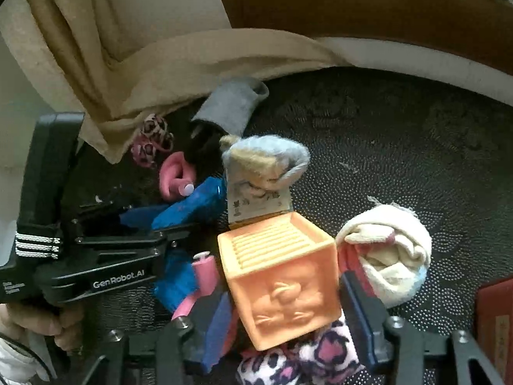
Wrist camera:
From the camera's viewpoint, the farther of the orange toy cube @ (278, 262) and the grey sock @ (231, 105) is the grey sock.
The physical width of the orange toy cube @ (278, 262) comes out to 2.1 inches.
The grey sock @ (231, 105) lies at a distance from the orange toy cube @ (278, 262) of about 7.1 inches.
